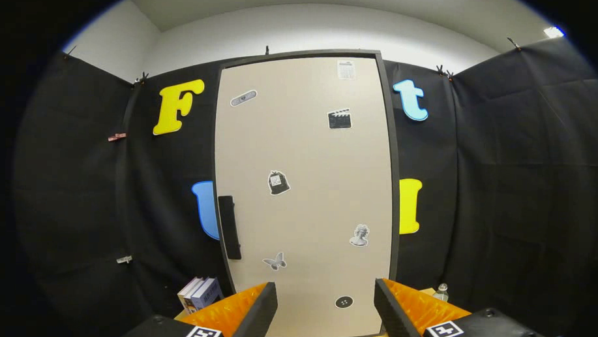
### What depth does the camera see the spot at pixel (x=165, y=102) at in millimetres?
1043

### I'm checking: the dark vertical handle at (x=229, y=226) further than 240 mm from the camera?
yes

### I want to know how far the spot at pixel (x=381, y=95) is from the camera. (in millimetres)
394

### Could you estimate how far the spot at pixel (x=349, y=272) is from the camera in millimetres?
375

